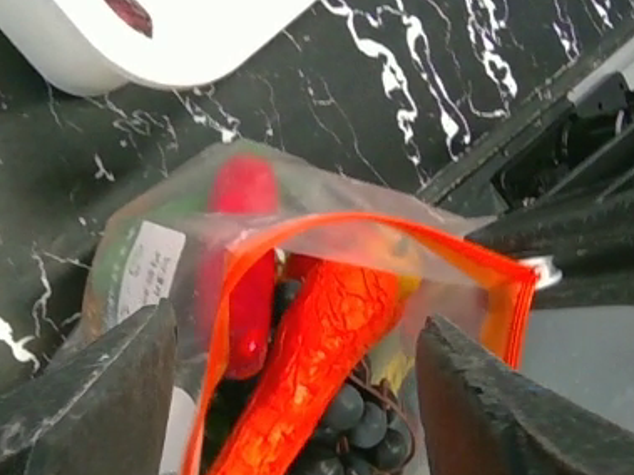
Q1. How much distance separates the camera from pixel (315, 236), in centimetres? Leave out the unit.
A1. 18.8

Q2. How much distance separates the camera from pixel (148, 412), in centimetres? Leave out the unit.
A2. 12.6

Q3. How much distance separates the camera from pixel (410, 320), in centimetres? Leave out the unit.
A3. 26.0

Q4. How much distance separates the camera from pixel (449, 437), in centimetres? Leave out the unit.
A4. 11.4

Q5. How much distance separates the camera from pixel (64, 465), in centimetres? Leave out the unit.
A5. 8.4

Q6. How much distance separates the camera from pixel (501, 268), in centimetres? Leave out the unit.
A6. 20.8

